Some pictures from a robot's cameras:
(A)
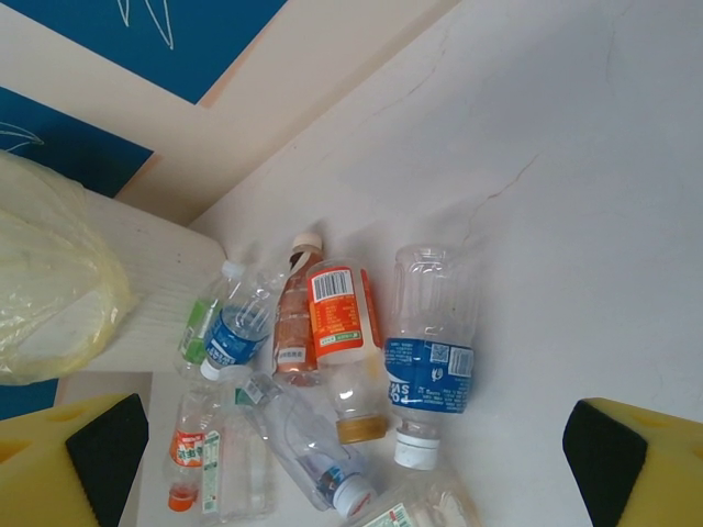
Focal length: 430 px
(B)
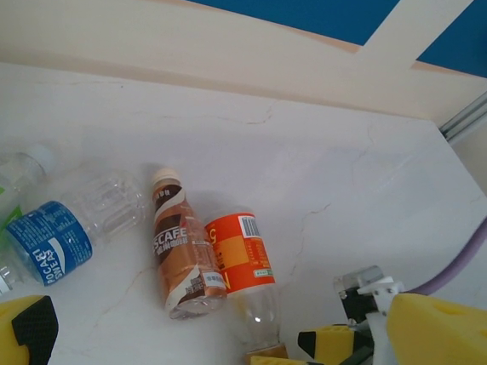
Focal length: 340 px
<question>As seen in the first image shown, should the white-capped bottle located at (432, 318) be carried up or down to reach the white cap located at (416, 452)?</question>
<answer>Down</answer>
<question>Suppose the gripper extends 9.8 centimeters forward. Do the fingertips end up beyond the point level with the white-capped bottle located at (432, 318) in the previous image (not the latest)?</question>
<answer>No</answer>
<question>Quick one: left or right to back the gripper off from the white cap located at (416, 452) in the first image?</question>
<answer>Left</answer>
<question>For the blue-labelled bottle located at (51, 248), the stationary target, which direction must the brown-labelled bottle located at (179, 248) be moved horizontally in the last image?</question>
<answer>Left</answer>
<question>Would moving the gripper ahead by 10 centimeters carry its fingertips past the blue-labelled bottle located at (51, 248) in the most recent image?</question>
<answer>No</answer>
